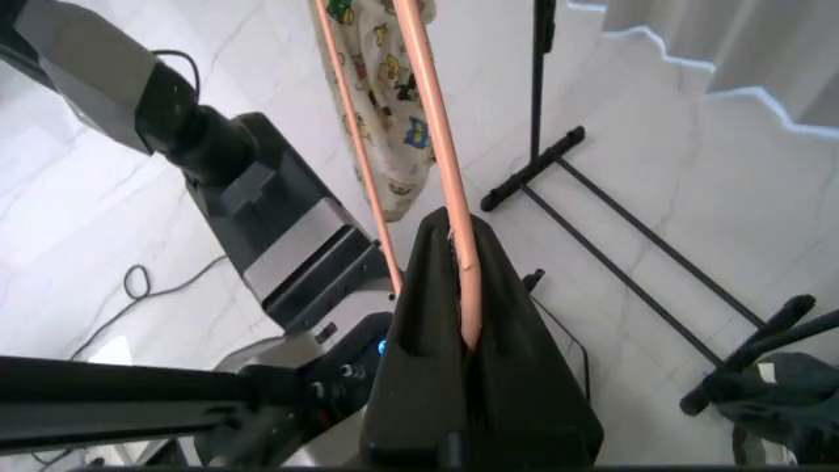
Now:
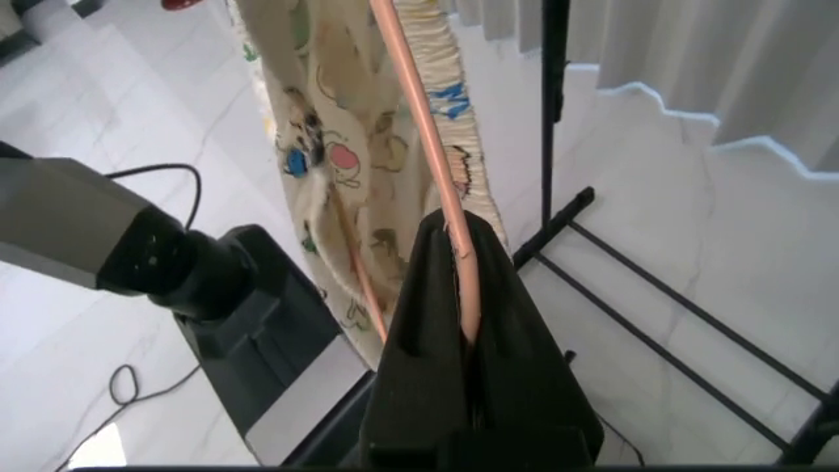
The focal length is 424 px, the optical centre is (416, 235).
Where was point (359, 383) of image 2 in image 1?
[338, 234]
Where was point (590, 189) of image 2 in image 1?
[581, 128]
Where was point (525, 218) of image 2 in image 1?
[515, 153]
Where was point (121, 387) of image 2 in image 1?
[134, 284]
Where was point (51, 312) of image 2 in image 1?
[69, 216]
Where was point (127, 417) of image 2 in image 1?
[139, 311]
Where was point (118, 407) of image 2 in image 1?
[132, 300]
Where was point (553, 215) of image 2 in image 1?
[542, 152]
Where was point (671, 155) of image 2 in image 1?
[664, 101]
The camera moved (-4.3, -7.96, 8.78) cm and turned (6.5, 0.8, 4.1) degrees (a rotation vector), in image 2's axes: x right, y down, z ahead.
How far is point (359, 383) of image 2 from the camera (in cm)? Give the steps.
Match in image 1: (338, 234)
Lens distortion: small
Without the rotation = (338, 234) rotated by (-6.5, -0.8, -4.1) degrees = (333, 288)
Shift in y = 288 − 383 = -95 px
Pixels from centre = 288 − 235 = 53 px
Depth = (focal length × move down − pixels from centre × move ahead) / shift = (424 × (-7.96) − 53 × 8.78) / (-95) = (-3375.04 − 465.34) / (-95) = -3840.38 / (-95) = 40.4 cm
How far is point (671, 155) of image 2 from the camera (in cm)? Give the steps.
Match in image 1: (664, 101)
Lens distortion: small
Without the rotation = (664, 101) rotated by (-6.5, -0.8, -4.1) degrees = (641, 137)
Shift in x = 641 − 671 = -30 px
Pixels from centre = 641 − 416 = 225 px
Depth = (focal length × move right − pixels from centre × move ahead) / shift = (424 × (-4.3) − 225 × 8.78) / (-30) = (-1823.2 − 1975.5) / (-30) = -3798.7 / (-30) = 126.6 cm
